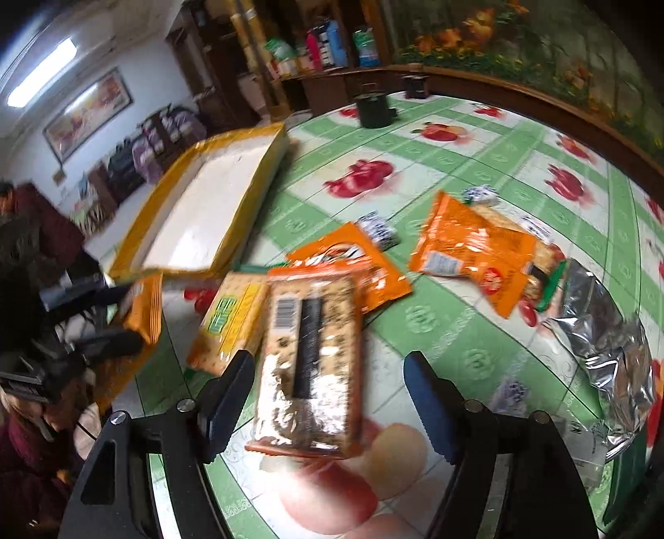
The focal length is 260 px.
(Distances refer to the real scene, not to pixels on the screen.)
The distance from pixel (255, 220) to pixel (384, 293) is 16.1 cm.
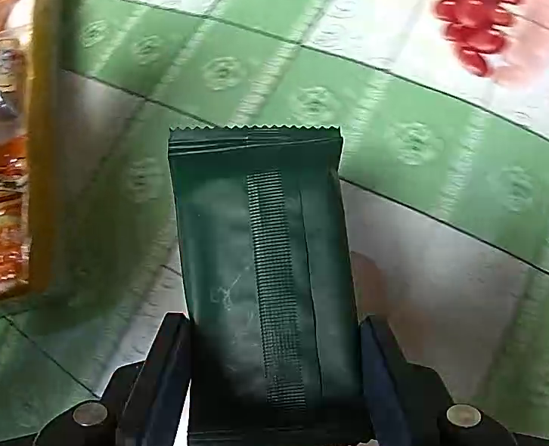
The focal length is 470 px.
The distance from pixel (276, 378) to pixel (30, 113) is 17.4 cm.
